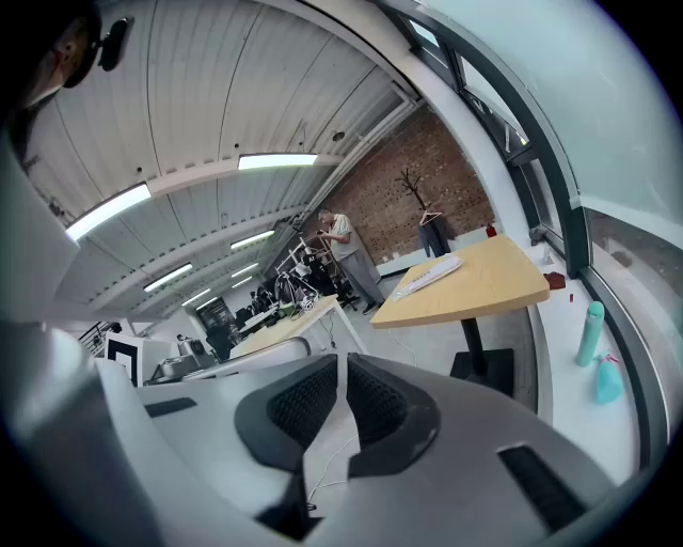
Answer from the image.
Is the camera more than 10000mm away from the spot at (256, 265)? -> no
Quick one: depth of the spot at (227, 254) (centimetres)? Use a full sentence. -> From where the picture was taken, the spot at (227, 254) is about 456.7cm away.
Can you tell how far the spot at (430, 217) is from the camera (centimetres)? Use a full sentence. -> In camera coordinates, the spot at (430, 217) has a depth of 237.2cm.
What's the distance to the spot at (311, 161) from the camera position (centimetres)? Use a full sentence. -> Seen from the camera, the spot at (311, 161) lies at a depth of 219.8cm.
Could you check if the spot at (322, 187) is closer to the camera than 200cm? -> no
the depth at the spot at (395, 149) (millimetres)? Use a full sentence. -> The camera is separated from the spot at (395, 149) by 2394mm.
